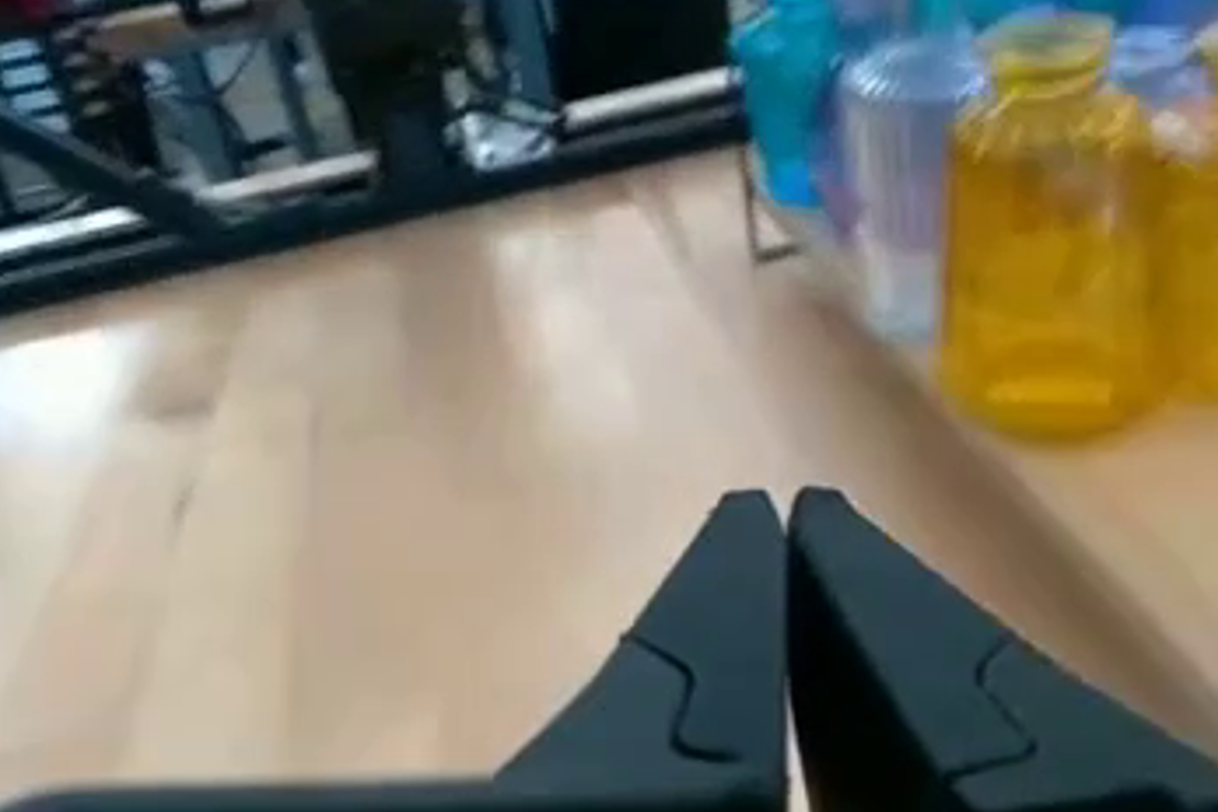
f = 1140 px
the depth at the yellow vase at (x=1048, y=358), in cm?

32.6 cm

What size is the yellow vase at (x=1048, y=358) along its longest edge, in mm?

119 mm

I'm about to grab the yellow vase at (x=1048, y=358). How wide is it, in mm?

55 mm

